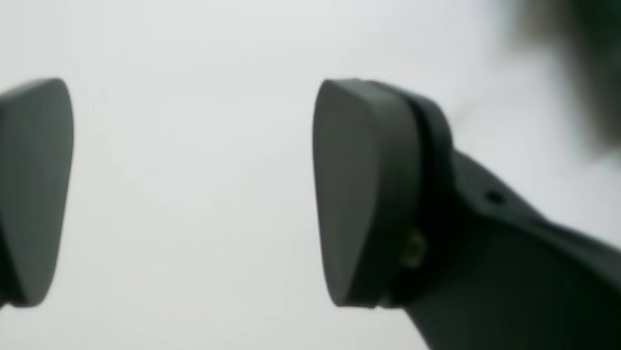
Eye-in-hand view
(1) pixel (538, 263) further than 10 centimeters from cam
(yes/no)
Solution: no
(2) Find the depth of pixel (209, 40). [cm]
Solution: I'd say 23.7 centimeters.
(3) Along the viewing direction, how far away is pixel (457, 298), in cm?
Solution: Approximately 8.6 centimeters.
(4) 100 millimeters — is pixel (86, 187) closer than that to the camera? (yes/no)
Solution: no
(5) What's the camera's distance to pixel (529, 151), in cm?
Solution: The depth is 26.0 centimeters.
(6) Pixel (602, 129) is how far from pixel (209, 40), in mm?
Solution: About 181 millimeters apart.
